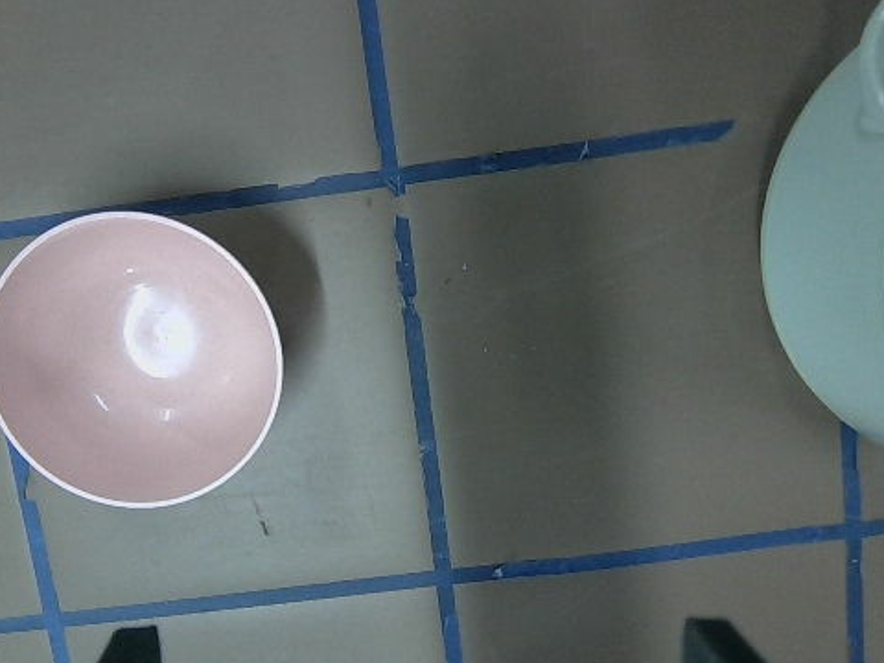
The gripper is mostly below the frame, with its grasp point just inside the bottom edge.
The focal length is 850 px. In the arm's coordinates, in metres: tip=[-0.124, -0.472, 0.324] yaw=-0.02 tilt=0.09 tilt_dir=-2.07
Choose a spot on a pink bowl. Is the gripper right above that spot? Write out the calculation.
Pink bowl: pixel (133, 354)
Going straight down, the gripper lands at: (394, 335)
Offset right in the picture ≈ -0.146 m
Offset up in the picture ≈ -0.008 m
Picture right, in the arm's axes = (cos(yaw), sin(yaw)) = (cos(-0.02), sin(-0.02)) = (1.000, -0.020)
Picture up, in the arm's axes = (-sin(yaw), cos(yaw)) = (0.020, 1.000)
Move = offset right × picture right + offset up × picture up = -0.146 × (1.000, -0.020) + (-0.008) × (0.020, 1.000) = (-0.146, -0.005) m
Target = tip + move = (-0.124, -0.472) + (-0.146, -0.005) = (-0.270, -0.477) m
Length of the move = √((-0.146)² + (-0.005)²) = 0.146 m
Lined up (within 0.02 m)? 0.146 ≥ 0.02, so no
